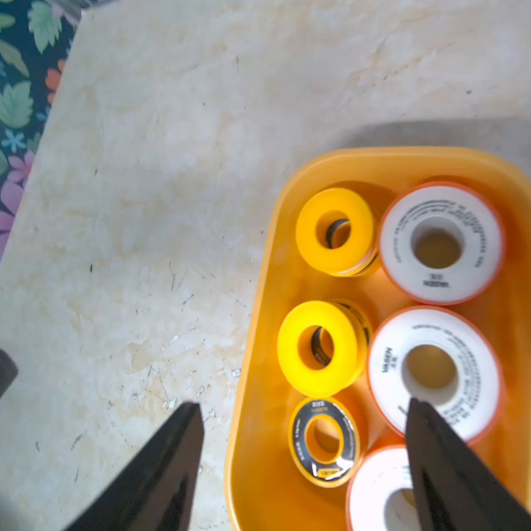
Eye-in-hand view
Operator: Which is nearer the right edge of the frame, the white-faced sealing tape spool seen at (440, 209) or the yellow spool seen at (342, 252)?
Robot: The white-faced sealing tape spool.
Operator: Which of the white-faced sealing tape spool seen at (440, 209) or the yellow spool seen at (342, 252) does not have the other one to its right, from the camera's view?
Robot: The white-faced sealing tape spool.
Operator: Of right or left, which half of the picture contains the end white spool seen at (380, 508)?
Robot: Right.
